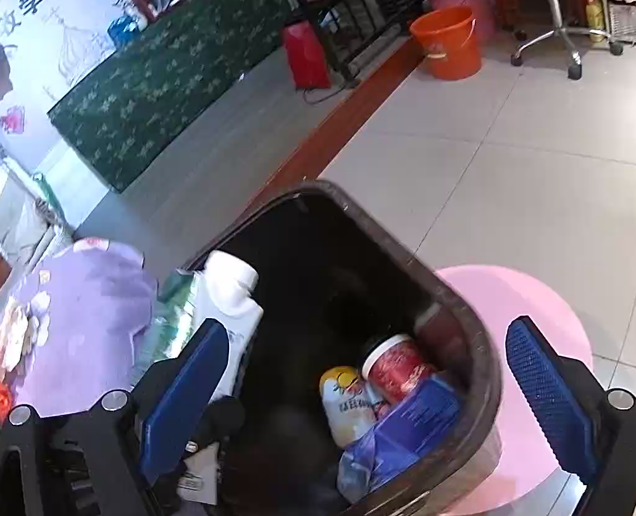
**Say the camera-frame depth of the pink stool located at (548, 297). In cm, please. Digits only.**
45.0

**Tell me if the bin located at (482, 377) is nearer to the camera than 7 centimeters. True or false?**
False.

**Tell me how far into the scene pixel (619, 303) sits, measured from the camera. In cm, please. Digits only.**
61.9

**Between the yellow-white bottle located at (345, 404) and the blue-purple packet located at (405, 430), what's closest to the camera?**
blue-purple packet

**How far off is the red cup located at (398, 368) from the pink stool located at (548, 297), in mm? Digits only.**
230

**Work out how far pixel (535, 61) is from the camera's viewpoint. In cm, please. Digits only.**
122.7

